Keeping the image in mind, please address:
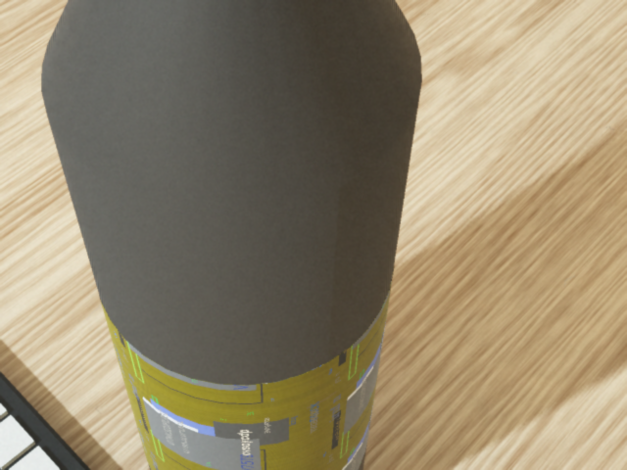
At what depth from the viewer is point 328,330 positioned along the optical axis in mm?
261

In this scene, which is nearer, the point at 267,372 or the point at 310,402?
the point at 267,372

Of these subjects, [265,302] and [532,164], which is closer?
[265,302]

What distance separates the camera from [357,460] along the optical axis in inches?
14.50

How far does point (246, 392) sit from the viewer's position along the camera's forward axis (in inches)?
10.81

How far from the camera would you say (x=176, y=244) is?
0.721 feet

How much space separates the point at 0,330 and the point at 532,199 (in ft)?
0.867

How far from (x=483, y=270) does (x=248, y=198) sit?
0.953ft

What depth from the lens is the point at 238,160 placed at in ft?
0.666

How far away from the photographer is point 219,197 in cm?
20.7

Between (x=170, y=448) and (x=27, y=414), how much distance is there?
11.9cm

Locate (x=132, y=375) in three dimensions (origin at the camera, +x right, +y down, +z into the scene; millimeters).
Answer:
(-54, 42, 299)

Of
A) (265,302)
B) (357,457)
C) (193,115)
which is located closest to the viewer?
(193,115)

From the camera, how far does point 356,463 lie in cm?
36.9

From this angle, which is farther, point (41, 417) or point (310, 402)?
point (41, 417)

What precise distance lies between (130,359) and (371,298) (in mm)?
73

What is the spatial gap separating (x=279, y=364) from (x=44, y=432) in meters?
0.186

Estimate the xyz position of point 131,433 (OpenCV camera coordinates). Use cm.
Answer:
(-7.7, 8.5, 42.9)

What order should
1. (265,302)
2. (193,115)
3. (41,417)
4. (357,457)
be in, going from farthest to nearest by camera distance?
(41,417) > (357,457) > (265,302) > (193,115)

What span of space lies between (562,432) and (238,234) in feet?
0.869

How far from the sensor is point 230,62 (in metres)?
0.194

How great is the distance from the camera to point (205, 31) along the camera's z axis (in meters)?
0.191

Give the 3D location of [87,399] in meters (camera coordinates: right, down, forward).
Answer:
(-0.098, 0.072, 0.438)
